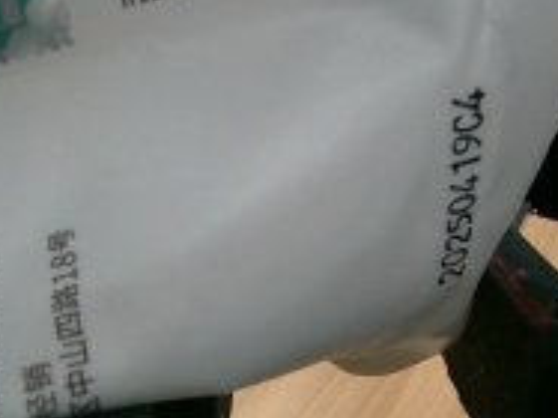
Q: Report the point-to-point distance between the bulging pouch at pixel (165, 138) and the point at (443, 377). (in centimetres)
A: 23.9 cm
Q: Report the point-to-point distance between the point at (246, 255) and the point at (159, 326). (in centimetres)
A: 1.0 cm
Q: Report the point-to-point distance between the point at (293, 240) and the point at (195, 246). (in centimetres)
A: 0.9 cm
